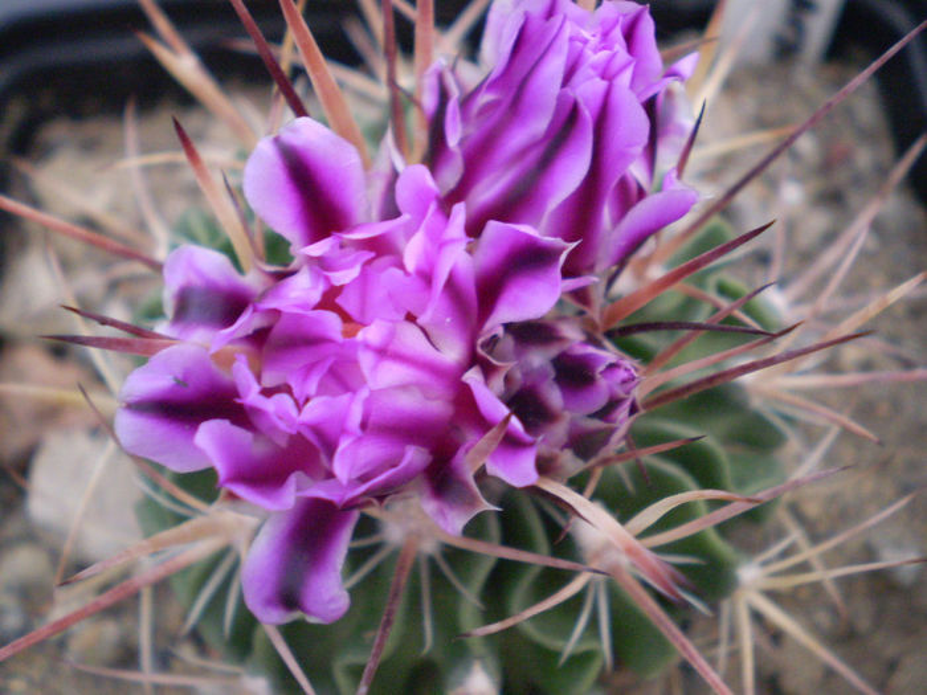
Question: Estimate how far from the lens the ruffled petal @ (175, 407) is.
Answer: I'd estimate 74 millimeters.

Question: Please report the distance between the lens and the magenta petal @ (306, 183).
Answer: It's about 76 millimeters away.

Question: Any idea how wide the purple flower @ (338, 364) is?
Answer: I'd say 25 millimeters.

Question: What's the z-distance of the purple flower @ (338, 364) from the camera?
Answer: Approximately 75 millimeters.

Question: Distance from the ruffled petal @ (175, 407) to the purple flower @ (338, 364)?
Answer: My estimate is 9 millimeters.

